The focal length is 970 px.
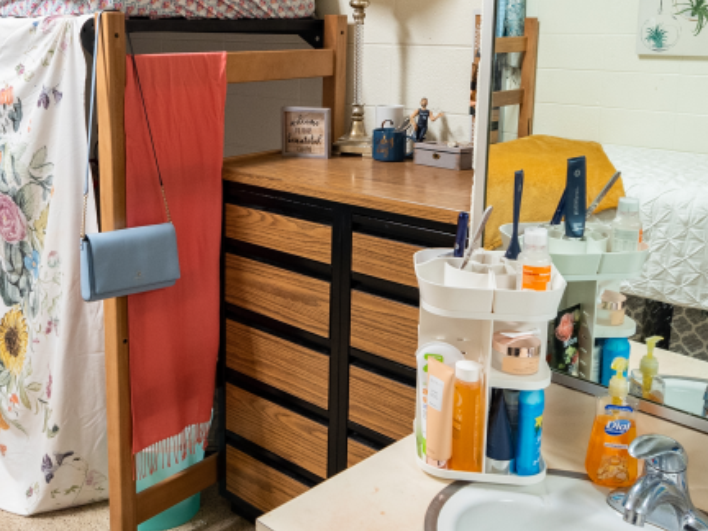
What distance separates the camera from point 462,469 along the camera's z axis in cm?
132

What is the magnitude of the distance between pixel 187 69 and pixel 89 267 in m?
0.57

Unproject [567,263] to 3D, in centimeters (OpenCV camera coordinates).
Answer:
(32, 0, 151)

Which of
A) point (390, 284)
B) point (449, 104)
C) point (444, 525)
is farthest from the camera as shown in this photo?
point (449, 104)

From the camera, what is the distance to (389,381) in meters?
2.12

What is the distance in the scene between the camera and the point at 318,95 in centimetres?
298

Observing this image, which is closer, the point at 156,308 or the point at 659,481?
the point at 659,481

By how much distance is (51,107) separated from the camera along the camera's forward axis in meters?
2.36

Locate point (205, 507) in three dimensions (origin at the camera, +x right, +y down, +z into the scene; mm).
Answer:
(-429, 697, 2732)

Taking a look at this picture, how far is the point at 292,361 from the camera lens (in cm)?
236

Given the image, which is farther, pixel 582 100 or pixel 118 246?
pixel 118 246

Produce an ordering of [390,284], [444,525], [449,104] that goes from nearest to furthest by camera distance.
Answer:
[444,525]
[390,284]
[449,104]

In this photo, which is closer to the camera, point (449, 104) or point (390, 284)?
point (390, 284)

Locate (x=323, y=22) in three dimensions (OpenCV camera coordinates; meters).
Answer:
(-0.10, -0.69, 2.86)

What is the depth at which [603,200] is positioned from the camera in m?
1.49

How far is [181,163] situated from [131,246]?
12.3 inches

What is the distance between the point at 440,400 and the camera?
1.31m

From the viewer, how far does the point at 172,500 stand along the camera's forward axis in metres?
2.51

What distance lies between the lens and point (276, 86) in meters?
3.04

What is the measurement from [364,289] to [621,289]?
76 centimetres

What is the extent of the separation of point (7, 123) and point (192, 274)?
25.0 inches

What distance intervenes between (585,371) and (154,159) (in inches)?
46.8

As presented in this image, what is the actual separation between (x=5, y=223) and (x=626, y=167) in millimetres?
1747
